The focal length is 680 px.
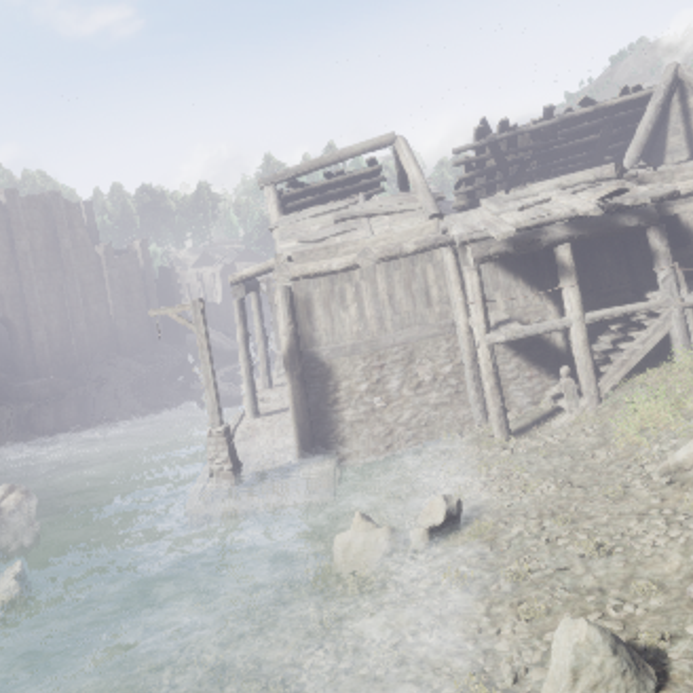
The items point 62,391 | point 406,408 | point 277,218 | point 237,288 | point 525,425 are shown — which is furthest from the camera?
point 62,391

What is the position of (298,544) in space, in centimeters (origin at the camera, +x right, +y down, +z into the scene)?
(-110, 422, 1486)

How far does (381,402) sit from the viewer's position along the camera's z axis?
20.1 m

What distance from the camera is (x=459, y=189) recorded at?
26169 mm

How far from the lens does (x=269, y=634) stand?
36.7 ft

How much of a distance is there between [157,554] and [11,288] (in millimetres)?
30885

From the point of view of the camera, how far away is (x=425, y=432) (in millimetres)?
20275

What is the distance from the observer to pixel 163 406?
37.4 metres

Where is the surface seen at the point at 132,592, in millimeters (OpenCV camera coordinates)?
(-4531, 5108, 14055)

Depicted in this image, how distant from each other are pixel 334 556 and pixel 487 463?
463cm

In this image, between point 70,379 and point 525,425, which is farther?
point 70,379

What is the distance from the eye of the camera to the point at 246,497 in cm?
1778

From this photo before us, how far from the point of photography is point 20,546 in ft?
56.1

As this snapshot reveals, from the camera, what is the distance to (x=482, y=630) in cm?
956

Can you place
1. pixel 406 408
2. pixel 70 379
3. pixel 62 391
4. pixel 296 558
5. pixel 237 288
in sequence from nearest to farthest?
pixel 296 558
pixel 406 408
pixel 237 288
pixel 62 391
pixel 70 379

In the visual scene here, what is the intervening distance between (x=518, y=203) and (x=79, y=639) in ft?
48.8

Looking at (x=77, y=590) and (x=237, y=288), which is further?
(x=237, y=288)

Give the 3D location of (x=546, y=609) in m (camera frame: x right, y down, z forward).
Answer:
(2.56, 3.42, 9.50)

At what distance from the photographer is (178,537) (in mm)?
17014

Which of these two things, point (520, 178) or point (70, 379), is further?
point (70, 379)

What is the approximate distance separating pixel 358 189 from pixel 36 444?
743 inches

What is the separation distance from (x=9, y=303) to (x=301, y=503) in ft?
102

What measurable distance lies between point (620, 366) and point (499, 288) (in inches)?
149
